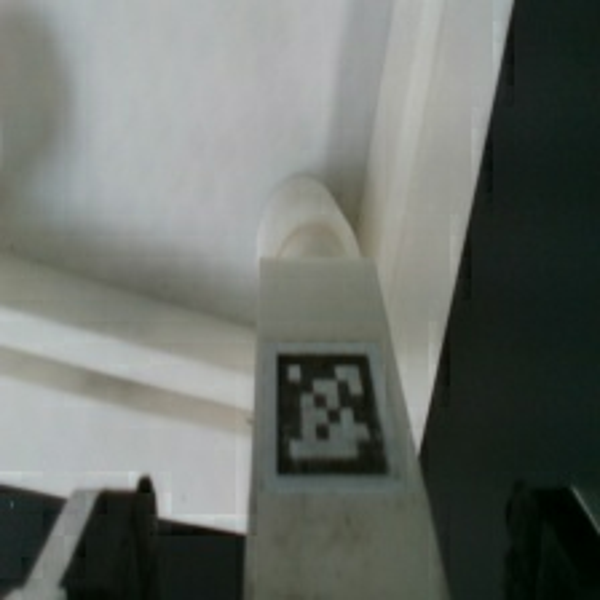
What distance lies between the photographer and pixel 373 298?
10.4cm

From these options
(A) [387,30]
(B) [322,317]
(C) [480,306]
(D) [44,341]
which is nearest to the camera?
(B) [322,317]

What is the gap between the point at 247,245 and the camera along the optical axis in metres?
0.150

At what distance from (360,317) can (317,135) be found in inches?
2.34

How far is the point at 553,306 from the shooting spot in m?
0.179

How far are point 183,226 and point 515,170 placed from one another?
0.126m

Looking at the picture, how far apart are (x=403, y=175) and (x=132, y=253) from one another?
0.091 m

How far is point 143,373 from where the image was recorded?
12.7 cm

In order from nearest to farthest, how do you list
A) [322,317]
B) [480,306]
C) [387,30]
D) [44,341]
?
[322,317] → [44,341] → [387,30] → [480,306]

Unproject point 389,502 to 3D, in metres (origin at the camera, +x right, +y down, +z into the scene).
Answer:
(0.015, 0.020, 0.072)

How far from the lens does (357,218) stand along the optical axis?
0.155 m

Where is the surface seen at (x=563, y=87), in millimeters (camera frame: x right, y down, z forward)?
(99, -45, 162)

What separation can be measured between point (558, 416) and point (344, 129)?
12.5cm

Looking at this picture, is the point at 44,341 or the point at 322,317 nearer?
the point at 322,317

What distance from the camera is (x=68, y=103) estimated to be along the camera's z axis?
5.24 inches

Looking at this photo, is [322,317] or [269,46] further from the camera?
[269,46]

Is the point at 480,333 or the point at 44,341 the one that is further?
the point at 480,333

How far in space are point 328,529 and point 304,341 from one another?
30 mm

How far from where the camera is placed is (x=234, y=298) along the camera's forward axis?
0.153 meters

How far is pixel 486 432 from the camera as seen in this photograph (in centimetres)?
18.5

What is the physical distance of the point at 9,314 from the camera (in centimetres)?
11.9

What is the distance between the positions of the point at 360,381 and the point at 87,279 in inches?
4.01

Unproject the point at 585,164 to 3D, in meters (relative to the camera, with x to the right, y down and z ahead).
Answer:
(0.112, -0.029, 0.169)
